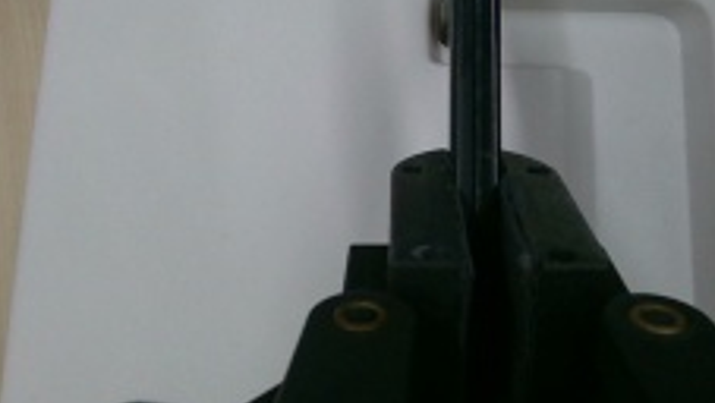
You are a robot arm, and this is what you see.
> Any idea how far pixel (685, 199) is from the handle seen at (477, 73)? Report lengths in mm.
63 mm
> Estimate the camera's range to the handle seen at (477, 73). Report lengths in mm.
91 mm
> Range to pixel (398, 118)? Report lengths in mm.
130 mm
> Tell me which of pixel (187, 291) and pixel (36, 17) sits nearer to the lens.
pixel (187, 291)
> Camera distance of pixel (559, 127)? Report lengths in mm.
133 mm
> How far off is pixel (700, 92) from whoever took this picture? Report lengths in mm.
129 mm
